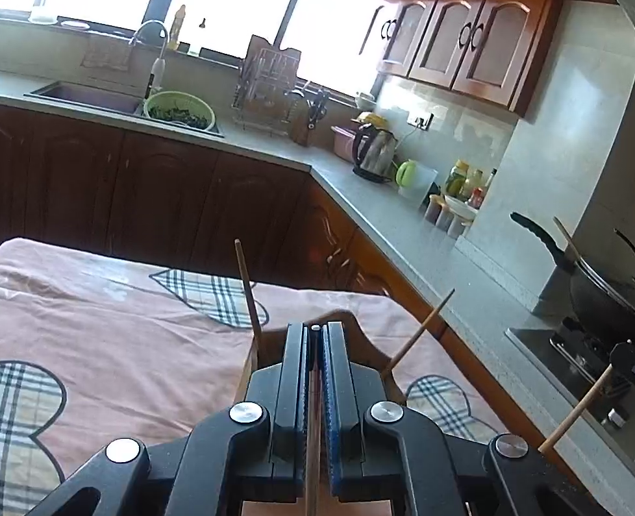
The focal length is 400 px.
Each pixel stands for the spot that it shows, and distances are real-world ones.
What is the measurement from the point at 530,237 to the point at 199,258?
4.140ft

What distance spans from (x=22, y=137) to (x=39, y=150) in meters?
0.086

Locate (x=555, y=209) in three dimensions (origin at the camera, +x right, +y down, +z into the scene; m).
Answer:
(0.660, -0.126, 0.974)

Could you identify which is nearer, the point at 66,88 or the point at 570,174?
the point at 570,174

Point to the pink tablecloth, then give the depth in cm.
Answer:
(81, 327), 46.3 cm

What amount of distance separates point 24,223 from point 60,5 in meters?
1.195

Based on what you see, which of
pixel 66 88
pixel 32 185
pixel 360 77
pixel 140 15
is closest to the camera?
pixel 32 185

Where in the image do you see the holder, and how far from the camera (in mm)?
(367, 353), 391 mm

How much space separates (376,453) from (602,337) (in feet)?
2.819

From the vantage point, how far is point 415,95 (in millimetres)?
2086

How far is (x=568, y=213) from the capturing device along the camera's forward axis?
935mm

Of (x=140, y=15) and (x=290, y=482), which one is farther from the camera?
(x=140, y=15)

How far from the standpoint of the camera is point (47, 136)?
1172 millimetres

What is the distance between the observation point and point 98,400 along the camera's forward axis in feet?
1.255

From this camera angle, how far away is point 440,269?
3.325 ft

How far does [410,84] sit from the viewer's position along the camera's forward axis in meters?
2.111

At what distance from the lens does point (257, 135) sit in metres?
1.746

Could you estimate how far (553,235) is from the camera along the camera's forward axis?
0.967 metres

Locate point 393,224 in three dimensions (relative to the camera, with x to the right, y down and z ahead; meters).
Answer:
(0.234, -0.103, 1.231)
